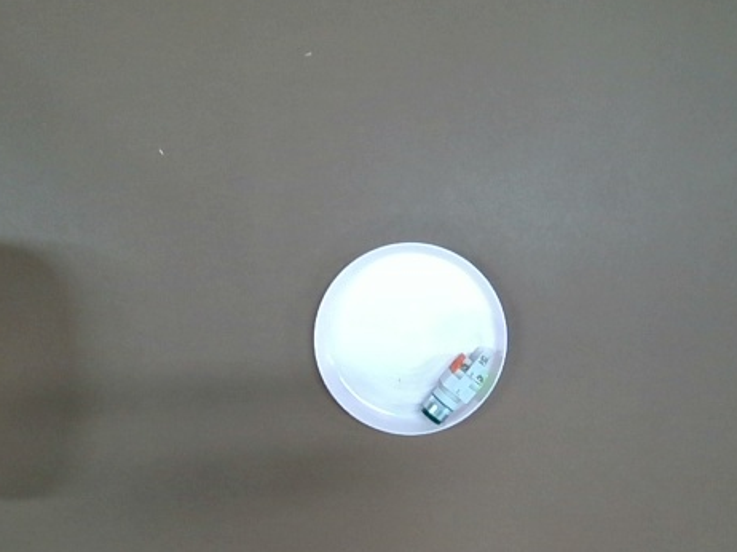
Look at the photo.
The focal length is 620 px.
camera range to the white plate near <409, 305>: 23.7 inches.
width (the white plate near <409, 305>): 7.2 inches.
